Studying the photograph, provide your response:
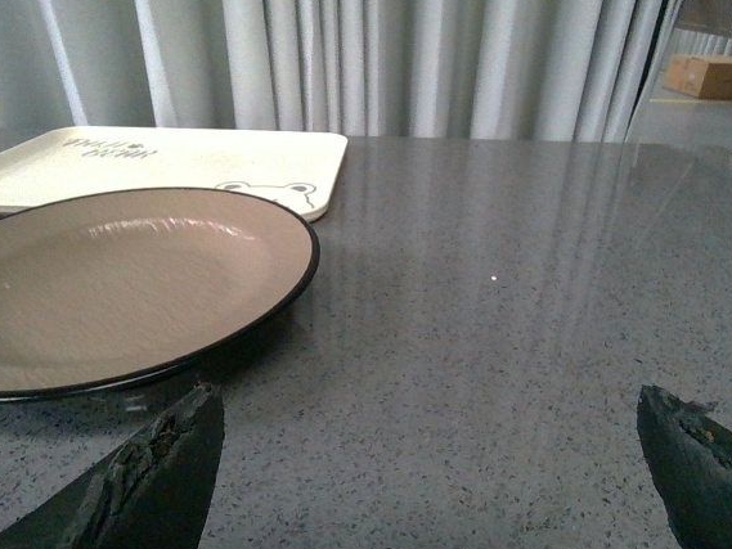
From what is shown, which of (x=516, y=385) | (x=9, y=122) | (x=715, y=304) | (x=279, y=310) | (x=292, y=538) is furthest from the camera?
(x=9, y=122)

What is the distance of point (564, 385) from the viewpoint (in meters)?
0.27

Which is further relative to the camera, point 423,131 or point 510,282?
point 423,131

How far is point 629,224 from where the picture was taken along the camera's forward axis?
464 millimetres

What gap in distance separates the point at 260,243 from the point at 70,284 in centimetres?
12.1

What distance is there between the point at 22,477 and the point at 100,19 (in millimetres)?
662

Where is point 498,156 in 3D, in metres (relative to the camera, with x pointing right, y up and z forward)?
(0.170, 0.151, 0.654)

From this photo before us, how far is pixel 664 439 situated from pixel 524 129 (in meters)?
0.72

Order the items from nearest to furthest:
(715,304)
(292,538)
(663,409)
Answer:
1. (663,409)
2. (292,538)
3. (715,304)

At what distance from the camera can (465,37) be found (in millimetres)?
686

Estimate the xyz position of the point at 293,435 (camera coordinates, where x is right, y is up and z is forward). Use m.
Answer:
(-0.034, -0.076, 0.240)

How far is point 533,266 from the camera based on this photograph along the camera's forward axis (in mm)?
391

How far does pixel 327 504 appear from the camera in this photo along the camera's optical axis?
0.680 ft

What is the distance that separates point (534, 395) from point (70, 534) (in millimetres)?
239

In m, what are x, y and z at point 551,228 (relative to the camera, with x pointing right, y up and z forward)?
(0.166, 0.041, 0.455)

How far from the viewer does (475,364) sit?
287 millimetres

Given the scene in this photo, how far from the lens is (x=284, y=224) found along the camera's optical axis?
34.0 cm

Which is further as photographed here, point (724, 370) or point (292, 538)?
point (724, 370)

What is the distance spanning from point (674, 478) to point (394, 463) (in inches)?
6.01

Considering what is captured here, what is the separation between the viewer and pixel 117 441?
23.7 cm

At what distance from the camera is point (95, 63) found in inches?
27.66

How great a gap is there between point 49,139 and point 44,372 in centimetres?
58.1

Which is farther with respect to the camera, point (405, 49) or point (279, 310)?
point (405, 49)
